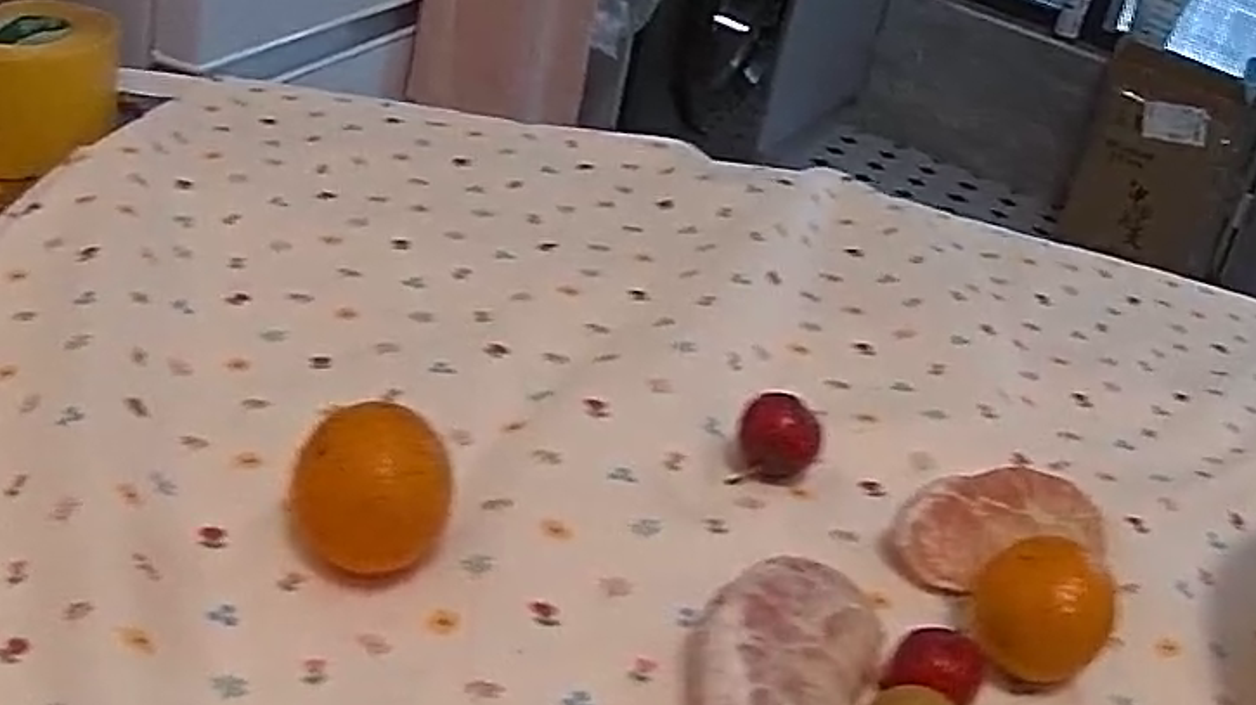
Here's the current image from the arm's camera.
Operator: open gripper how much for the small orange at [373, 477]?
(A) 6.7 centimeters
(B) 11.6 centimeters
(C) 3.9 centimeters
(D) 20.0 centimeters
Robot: C
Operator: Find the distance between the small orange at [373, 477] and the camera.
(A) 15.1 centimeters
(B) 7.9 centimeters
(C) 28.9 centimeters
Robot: C
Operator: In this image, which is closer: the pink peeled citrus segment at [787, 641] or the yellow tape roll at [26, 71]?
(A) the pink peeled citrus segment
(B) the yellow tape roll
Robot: A
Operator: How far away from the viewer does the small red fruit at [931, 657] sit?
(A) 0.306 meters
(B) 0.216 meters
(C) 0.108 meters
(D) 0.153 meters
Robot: A
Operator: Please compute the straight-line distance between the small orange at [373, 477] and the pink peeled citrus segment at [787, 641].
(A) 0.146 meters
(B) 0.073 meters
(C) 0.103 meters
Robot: C
